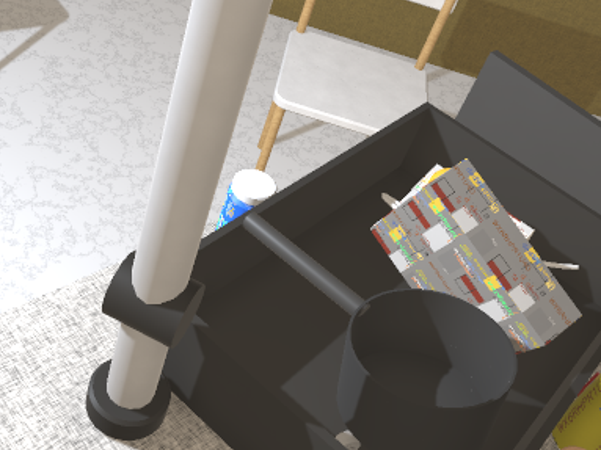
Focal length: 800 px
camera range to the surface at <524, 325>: 35.0 inches
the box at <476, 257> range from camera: 35.3 inches
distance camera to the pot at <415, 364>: 36.4 inches
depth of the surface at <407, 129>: 47.3 inches
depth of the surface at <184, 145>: 22.5 inches
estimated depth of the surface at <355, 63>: 94.7 inches
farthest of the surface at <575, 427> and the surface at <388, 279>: the surface at <388, 279>
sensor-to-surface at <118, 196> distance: 93.2 inches
